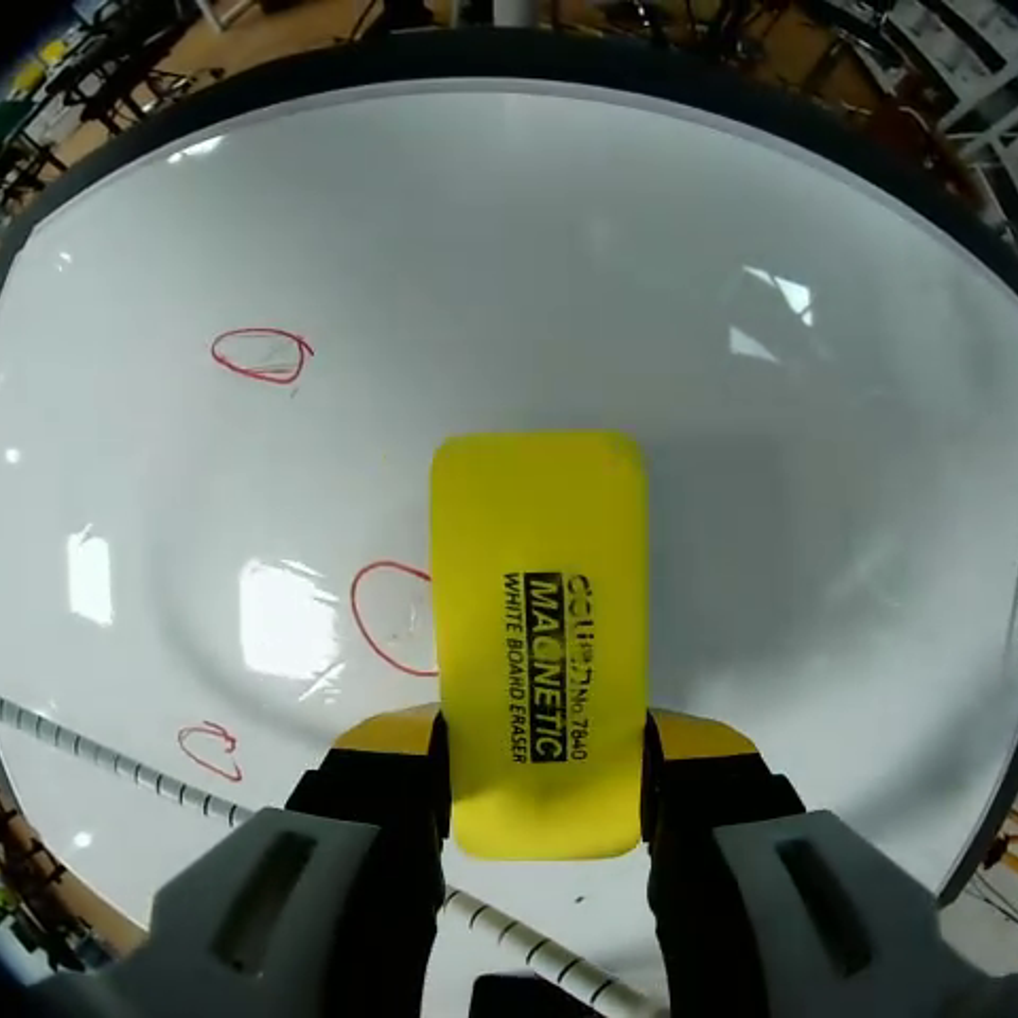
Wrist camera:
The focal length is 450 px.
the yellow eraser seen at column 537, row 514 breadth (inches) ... 1.7
